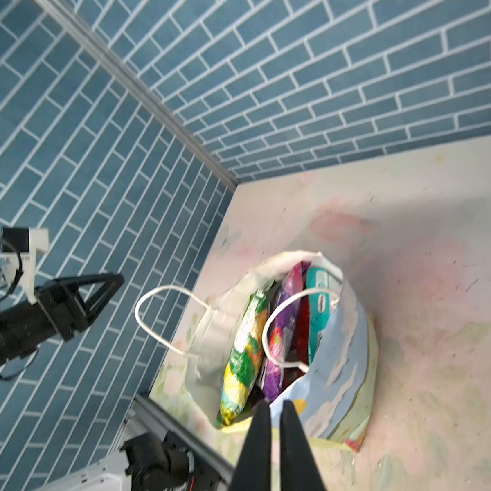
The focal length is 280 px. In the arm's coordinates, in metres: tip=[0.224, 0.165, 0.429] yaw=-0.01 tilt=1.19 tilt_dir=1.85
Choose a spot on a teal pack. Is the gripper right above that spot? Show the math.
Teal pack: pixel (318, 305)
Spot straight below the gripper: (448, 456)
Error right in the image ≈ -0.061 m
Error up in the image ≈ 0.135 m
Image right, in the arm's axes = (cos(yaw), sin(yaw)) = (cos(-0.01), sin(-0.01)) = (1.000, -0.010)
Image up, in the arm's axes = (-sin(yaw), cos(yaw)) = (0.010, 1.000)
Move = error right × image right + error up × image up = -0.061 × (1.000, -0.010) + 0.135 × (0.010, 1.000) = (-0.060, 0.136) m
Target = tip + move = (0.224, 0.165) + (-0.060, 0.136) = (0.164, 0.301) m
Distance to move = √((-0.060)² + 0.136²) = 0.149 m
Lined up (within 0.02 m)? 0.149 ≥ 0.02, so no
